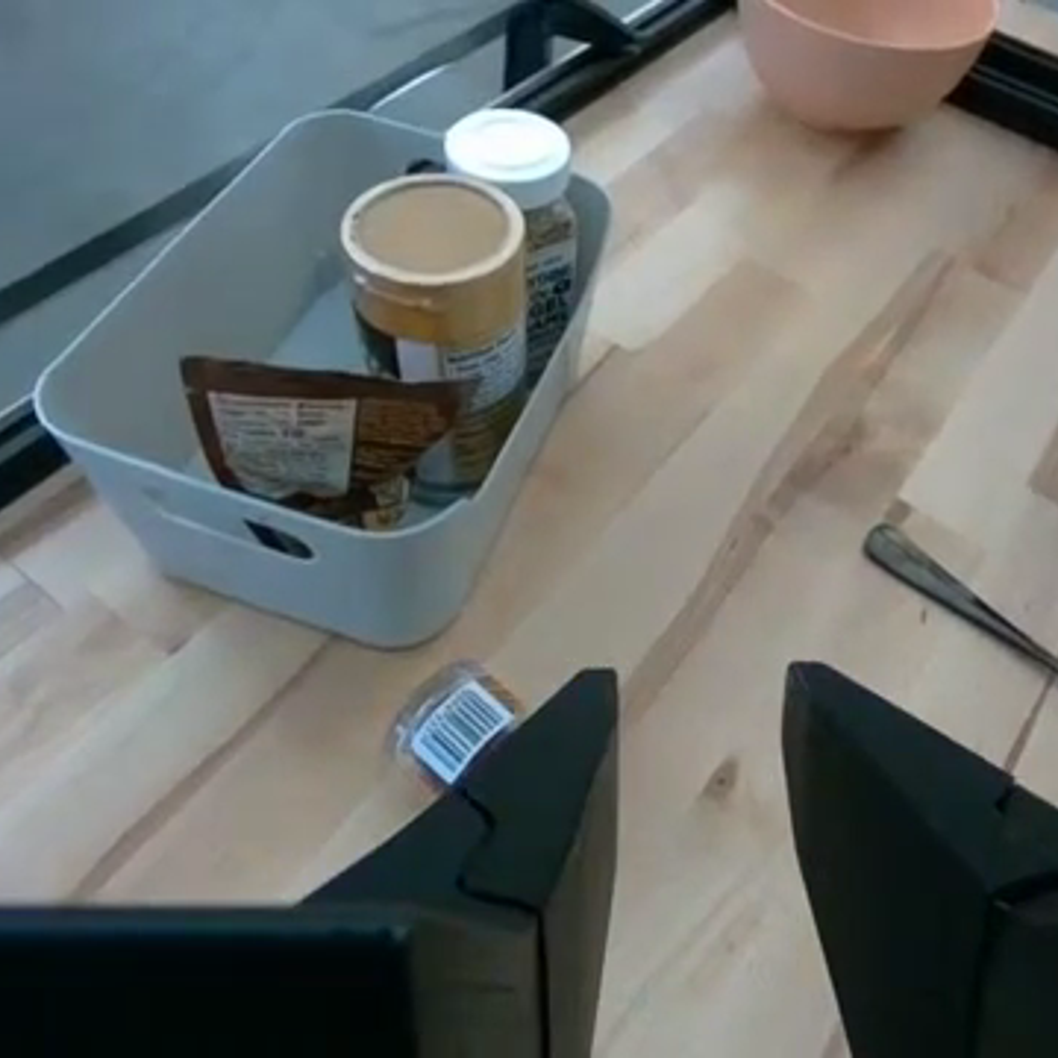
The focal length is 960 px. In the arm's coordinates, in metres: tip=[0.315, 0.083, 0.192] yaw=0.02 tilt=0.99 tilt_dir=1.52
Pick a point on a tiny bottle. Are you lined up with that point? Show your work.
Tiny bottle: at (454, 721)
Where the gripper would land if lowered straight down: (577, 1023)
Error right in the image: about -0.042 m
Error up in the image: about 0.074 m
Image right, in the arm's axes = (cos(yaw), sin(yaw)) = (cos(0.02), sin(0.02)) = (1.000, 0.020)
Image up, in the arm's axes = (-sin(yaw), cos(yaw)) = (-0.020, 1.000)
Move = error right * image right + error up * image up = -0.042 * (1.000, 0.020) + 0.074 * (-0.020, 1.000) = (-0.043, 0.073) m
New position = tip + move = (0.315, 0.083) + (-0.043, 0.073) = (0.272, 0.156) m
Distance to move = sqrt((-0.043)^2 + 0.073^2) = 0.085 m
Lined up (within 0.02 m)? 0.085 >= 0.02, so no
